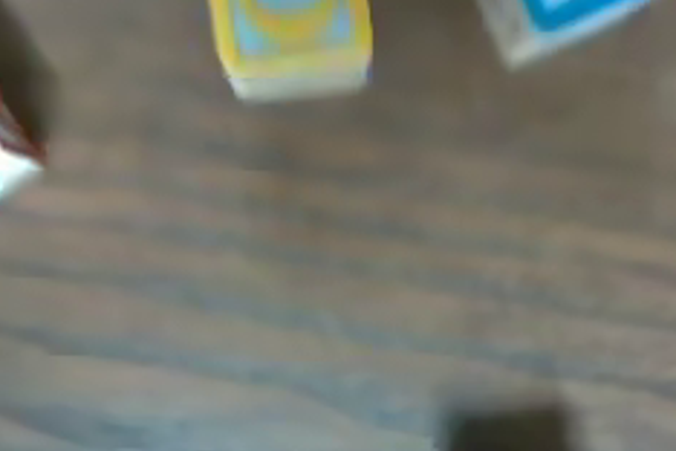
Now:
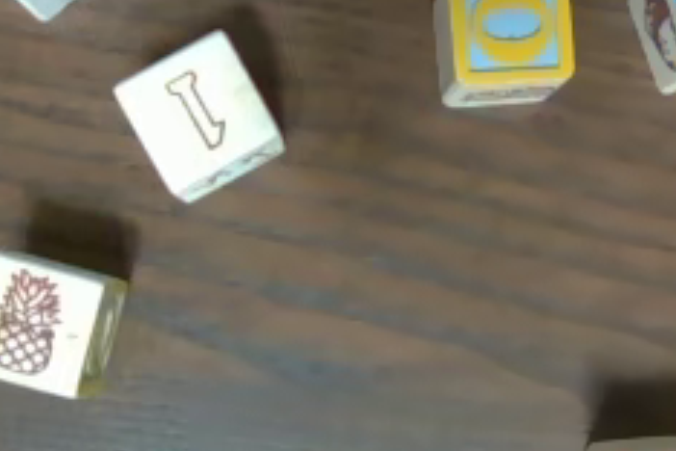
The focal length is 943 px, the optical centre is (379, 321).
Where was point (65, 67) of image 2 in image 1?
out of view
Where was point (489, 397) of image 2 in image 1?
[320, 448]
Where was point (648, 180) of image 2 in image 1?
[499, 172]
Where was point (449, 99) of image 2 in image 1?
[238, 88]
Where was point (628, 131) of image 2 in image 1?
[471, 113]
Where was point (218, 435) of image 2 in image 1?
out of view
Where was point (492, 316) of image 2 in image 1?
[317, 350]
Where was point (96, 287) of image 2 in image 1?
out of view
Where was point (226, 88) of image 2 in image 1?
out of view
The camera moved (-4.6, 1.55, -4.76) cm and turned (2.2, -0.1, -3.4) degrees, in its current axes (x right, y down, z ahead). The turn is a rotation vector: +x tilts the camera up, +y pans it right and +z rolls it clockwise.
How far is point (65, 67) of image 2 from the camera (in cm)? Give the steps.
In image 1: out of view, so can't triangulate
Estimated depth ≈ 25.2 cm
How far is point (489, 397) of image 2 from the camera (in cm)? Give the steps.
In image 1: (320, 448)
Lens distortion: small
Corrected for the turn = (320, 448) rotated by (-2.2, 0.1, 3.4) degrees = (313, 481)
Shift in x = 313 − 489 = -176 px
Pixels from centre = 313 − 379 = -66 px
Depth = (focal length × move right − pixels from centre × move ahead) / shift = (943 × (-4.6) − (-66) × (-4.76)) / (-176) = (-4337.8 − 314.16) / (-176) = -4651.96 / (-176) = 26.4 cm
